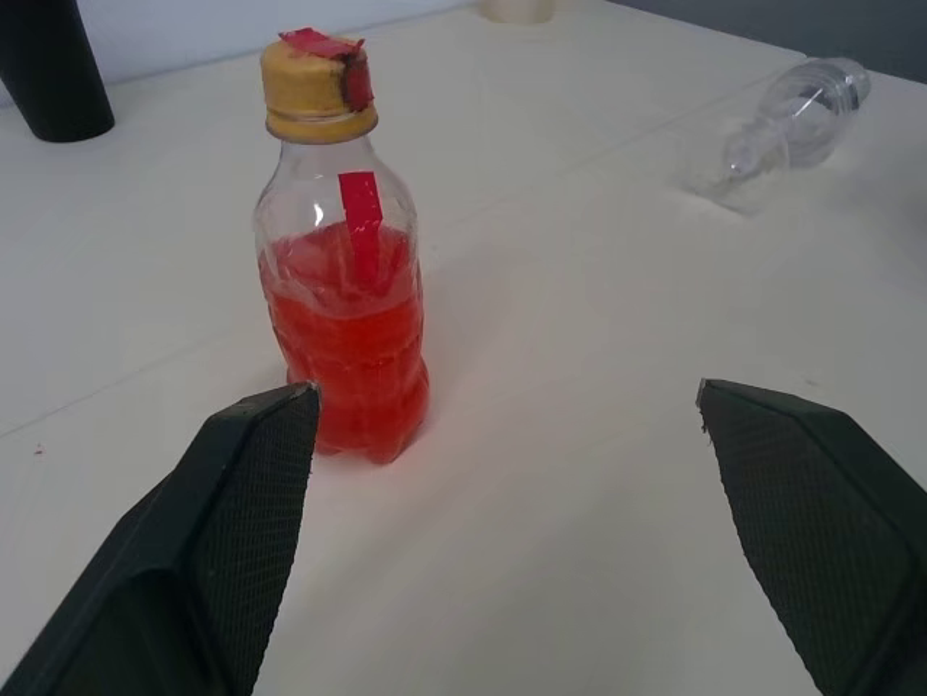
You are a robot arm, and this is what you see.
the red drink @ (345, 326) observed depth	20 cm
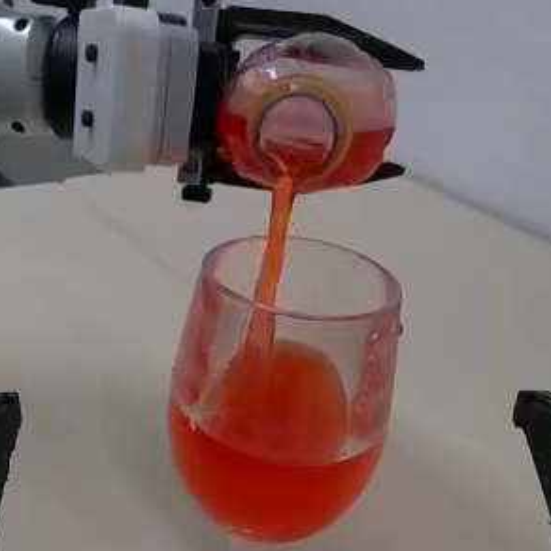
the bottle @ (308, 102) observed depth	24 cm
